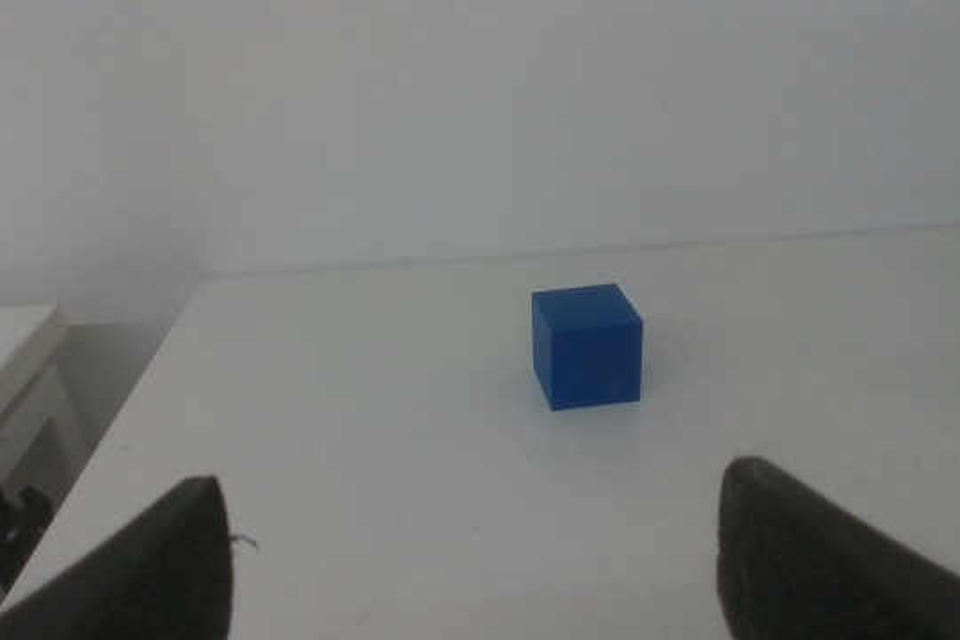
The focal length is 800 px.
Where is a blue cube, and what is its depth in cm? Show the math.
Pixel: (587, 320)
Endpoints: (582, 289), (595, 403)
Apparent span = sqrt((595 - 582)^2 + (403 - 289)^2) = 115 px
Real span: about 6.5 cm
Depth = focal length * real span / apparent span = 800 * 6.5 / 115 = 45.2 cm
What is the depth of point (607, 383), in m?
0.439
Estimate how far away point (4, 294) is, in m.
0.672
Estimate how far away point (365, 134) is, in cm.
60.8
